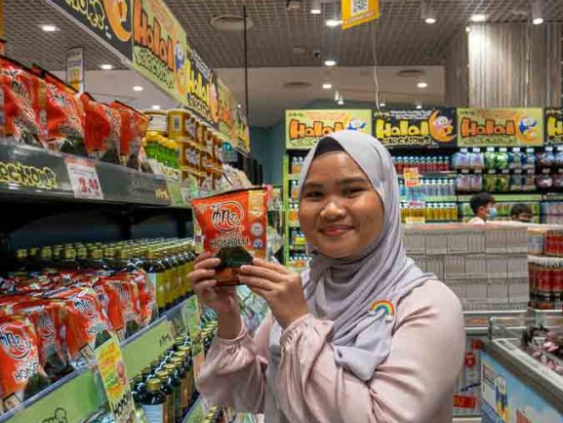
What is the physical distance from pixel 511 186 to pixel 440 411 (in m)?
8.43

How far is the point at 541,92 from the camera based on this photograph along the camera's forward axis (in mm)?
9255

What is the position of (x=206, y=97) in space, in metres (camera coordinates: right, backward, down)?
(-0.52, -4.56, -0.80)

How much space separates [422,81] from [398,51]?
3438mm

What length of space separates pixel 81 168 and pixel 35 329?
37 cm

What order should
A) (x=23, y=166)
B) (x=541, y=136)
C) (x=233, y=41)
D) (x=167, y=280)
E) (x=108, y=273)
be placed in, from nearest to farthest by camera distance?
(x=23, y=166)
(x=108, y=273)
(x=167, y=280)
(x=541, y=136)
(x=233, y=41)

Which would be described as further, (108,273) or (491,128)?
(491,128)

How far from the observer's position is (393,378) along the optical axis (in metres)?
1.16

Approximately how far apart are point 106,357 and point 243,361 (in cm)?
30

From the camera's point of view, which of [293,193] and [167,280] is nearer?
[167,280]

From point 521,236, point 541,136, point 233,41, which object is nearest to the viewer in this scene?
point 521,236

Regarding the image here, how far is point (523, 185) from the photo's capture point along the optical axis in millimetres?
9153

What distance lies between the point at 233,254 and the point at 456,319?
472 millimetres

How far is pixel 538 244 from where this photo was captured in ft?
17.5

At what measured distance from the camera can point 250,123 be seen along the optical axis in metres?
21.7

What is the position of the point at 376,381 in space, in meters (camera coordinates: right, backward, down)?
(0.18, -1.17, 0.32)

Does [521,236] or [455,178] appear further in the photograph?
[455,178]

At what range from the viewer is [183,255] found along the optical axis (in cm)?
274

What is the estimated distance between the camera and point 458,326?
4.14ft

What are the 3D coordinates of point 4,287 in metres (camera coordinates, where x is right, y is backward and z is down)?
(-0.70, -1.66, 0.20)

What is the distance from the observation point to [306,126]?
30.8 ft

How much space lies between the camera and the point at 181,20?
974 centimetres

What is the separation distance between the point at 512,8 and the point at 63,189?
349 inches
